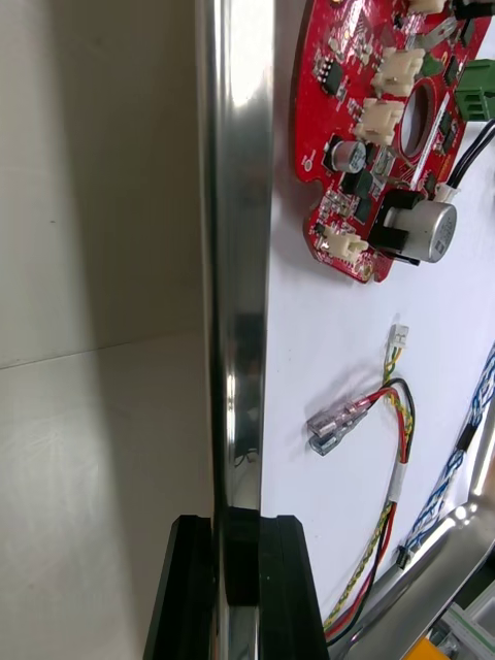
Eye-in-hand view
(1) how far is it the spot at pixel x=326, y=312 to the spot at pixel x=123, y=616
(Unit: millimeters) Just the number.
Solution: 132
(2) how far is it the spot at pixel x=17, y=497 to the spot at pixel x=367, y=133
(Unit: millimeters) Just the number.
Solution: 135
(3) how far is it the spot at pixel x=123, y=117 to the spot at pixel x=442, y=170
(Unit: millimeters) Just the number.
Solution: 115
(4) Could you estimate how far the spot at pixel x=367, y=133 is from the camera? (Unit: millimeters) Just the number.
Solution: 111
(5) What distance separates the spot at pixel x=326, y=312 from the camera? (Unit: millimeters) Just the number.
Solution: 153
